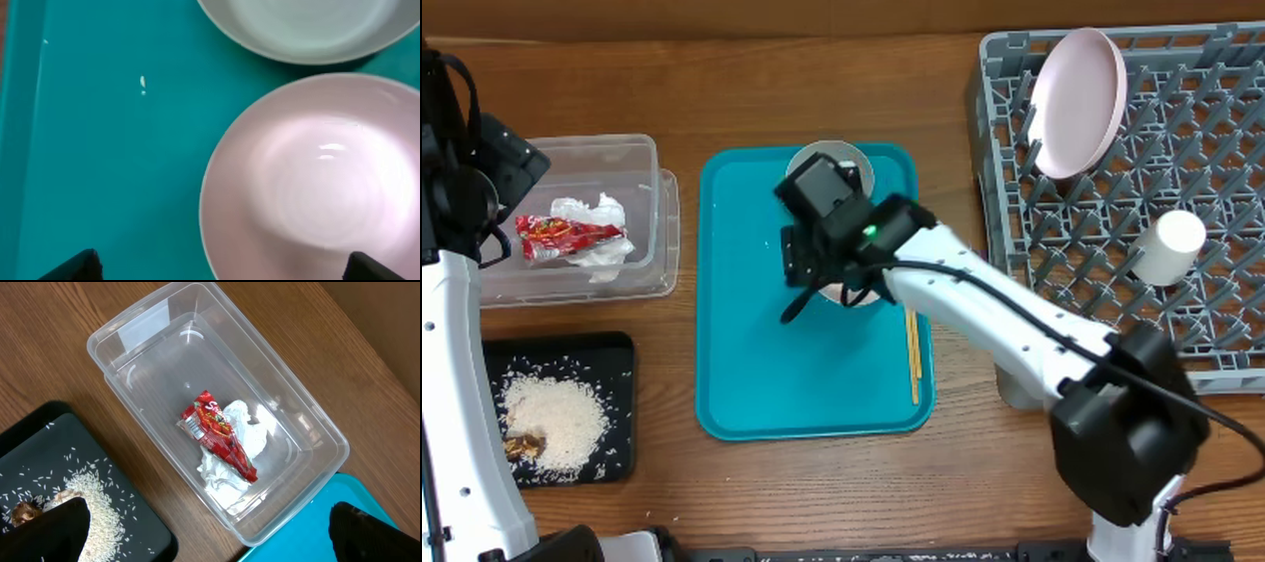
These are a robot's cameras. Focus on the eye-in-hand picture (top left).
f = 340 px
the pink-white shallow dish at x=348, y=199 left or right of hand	right
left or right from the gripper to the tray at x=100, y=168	left
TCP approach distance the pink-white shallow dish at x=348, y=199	7.7 cm
